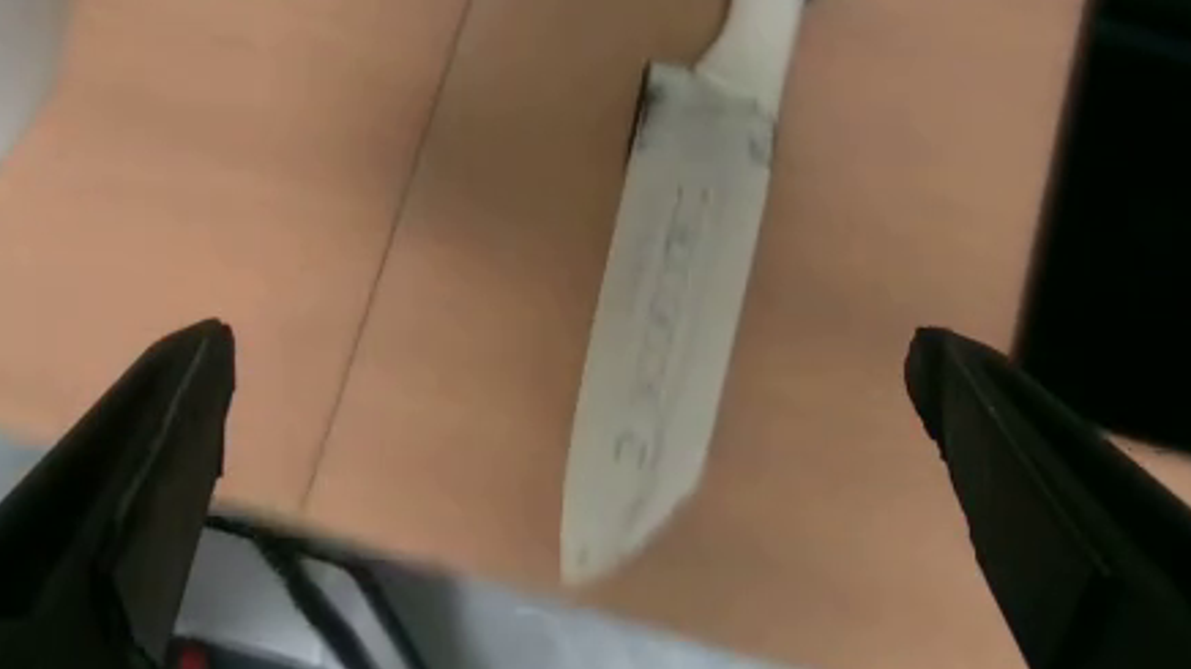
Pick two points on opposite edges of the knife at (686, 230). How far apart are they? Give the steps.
True span: about 4.2 cm
Edge pixels: (618, 214), (753, 246)
Span in pixels = sqrt((753 - 618)^2 + (246 - 214)^2) = 139 px
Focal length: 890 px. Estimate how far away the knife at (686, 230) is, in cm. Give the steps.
Depth = focal length * true span / span in pixels = 890 * 4.2 / 139 = 26.9 cm
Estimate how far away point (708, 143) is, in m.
0.272
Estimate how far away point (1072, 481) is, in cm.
9.8
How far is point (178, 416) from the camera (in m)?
0.110
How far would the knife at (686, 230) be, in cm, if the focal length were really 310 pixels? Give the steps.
Depth = focal length * true span / span in pixels = 310 * 4.2 / 139 = 9.4 cm
